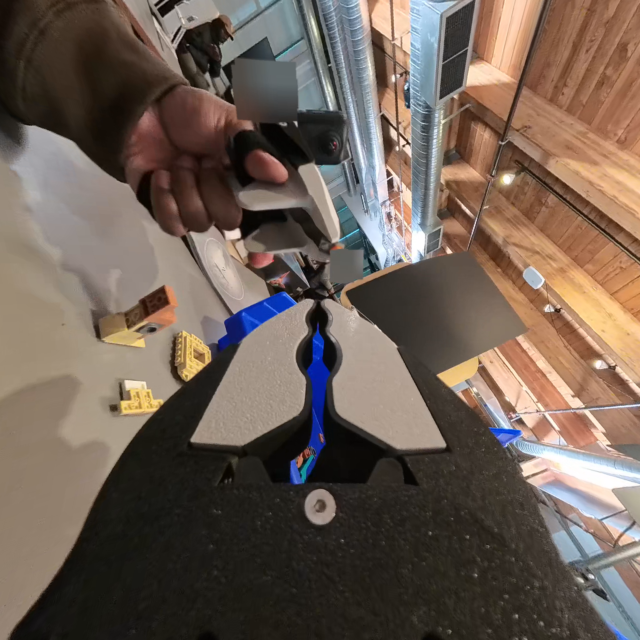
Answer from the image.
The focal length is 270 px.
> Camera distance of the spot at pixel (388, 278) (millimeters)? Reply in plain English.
The image puts the spot at pixel (388, 278) at a depth of 725 millimeters.
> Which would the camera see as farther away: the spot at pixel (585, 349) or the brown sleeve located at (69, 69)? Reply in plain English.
Comparing how far the spot at pixel (585, 349) and the brown sleeve located at (69, 69) are from the camera, the farther is the spot at pixel (585, 349).
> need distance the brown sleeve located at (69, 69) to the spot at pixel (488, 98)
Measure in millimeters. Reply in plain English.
Taking depth into account, the brown sleeve located at (69, 69) and the spot at pixel (488, 98) are 3717 millimeters apart.
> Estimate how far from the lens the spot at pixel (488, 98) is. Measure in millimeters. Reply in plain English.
Measured from the camera, the spot at pixel (488, 98) is 2671 millimeters away.
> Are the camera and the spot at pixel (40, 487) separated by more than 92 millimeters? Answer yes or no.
Yes
